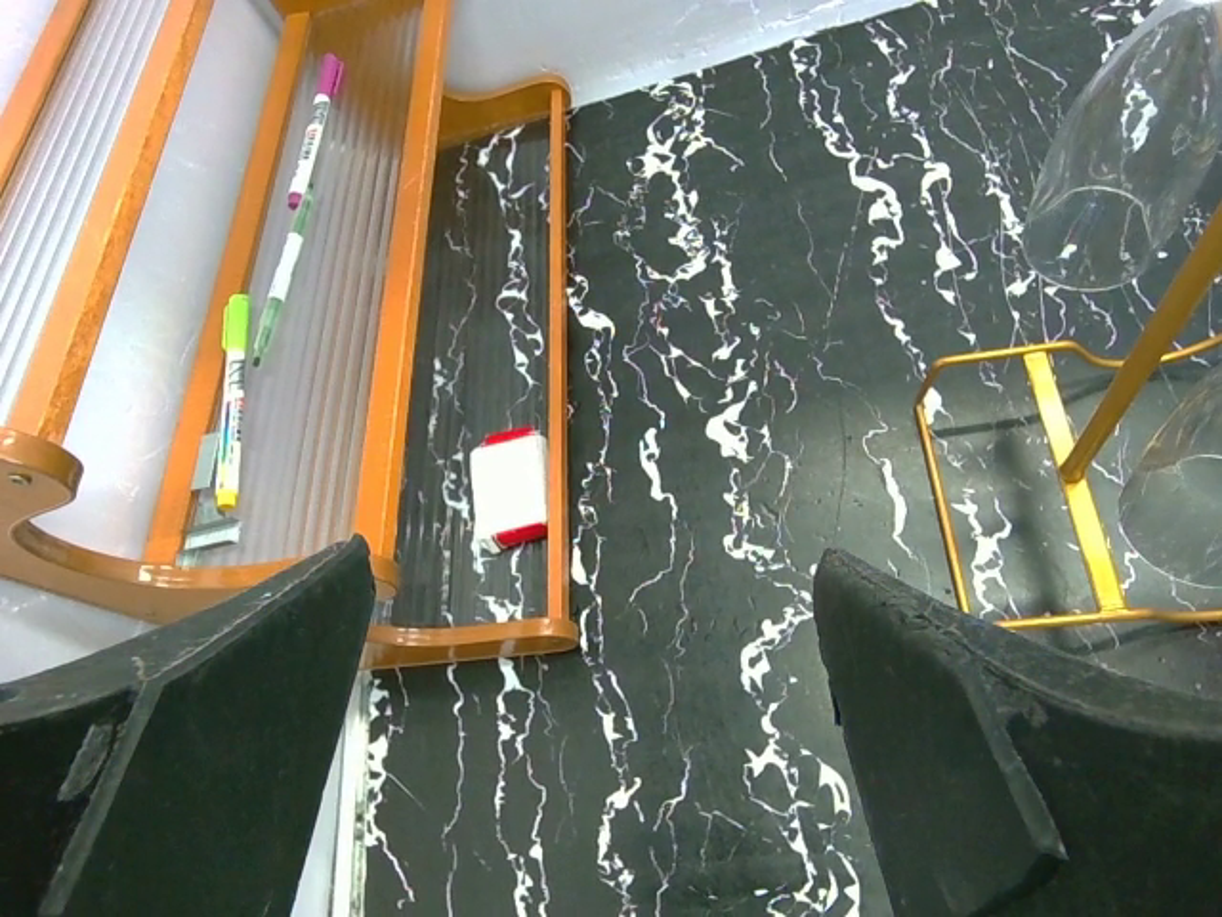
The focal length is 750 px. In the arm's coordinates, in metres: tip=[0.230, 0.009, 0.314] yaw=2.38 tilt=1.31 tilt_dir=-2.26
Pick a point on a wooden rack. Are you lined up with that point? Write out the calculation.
Wooden rack: pixel (411, 287)
Going straight down, the gripper lands at: (735, 717)
Error right in the image ≈ -0.144 m
Error up in the image ≈ 0.208 m
Image right, in the arm's axes = (cos(yaw), sin(yaw)) = (cos(2.38), sin(2.38)) = (-0.724, 0.690)
Image up, in the arm's axes = (-sin(yaw), cos(yaw)) = (-0.690, -0.724)
Move = error right · image right + error up · image up = -0.144 · (-0.724, 0.690) + 0.208 · (-0.690, -0.724) = (-0.039, -0.250) m
Goal = tip + move = (0.230, 0.009) + (-0.039, -0.250) = (0.191, -0.241) m
Length of the move = √((-0.039)² + (-0.250)²) = 0.253 m
Lined up (within 0.02 m)? 0.253 ≥ 0.02, so no
